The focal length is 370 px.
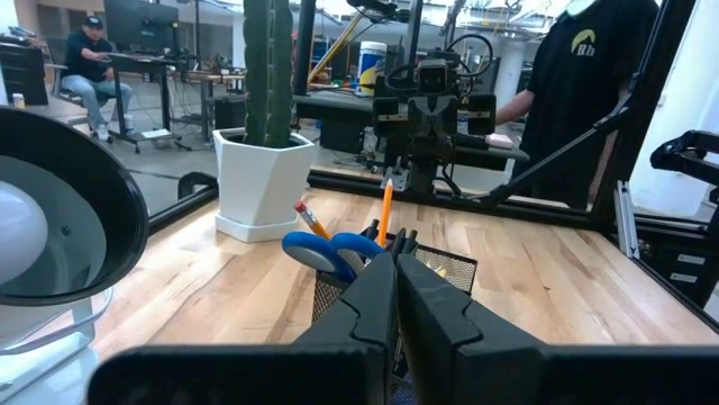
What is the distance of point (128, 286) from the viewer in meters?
0.327

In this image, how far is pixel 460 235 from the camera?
1.596ft

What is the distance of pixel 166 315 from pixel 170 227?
0.155 metres

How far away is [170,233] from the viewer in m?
0.415

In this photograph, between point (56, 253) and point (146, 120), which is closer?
point (56, 253)

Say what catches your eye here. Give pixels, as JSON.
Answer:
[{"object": "monitor", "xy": [147, 17]}, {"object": "person", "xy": [87, 55]}]

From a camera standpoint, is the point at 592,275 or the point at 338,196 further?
the point at 338,196

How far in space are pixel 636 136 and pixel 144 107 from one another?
13.676 ft

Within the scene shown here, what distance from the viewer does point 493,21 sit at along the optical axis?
336.1 centimetres

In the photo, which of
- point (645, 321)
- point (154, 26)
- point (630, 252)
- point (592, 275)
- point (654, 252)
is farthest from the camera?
point (154, 26)

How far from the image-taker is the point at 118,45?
3.381 meters

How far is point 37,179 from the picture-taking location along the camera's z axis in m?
0.229

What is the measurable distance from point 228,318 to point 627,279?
0.458 meters

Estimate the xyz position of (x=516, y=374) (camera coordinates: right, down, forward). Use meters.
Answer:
(0.017, 0.019, 0.041)

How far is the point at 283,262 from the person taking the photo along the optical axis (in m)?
0.386

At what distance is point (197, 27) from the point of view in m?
3.542

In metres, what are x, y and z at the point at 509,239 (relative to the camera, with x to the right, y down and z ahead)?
(0.201, 0.046, 0.496)

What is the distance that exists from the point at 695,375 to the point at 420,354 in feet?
0.165
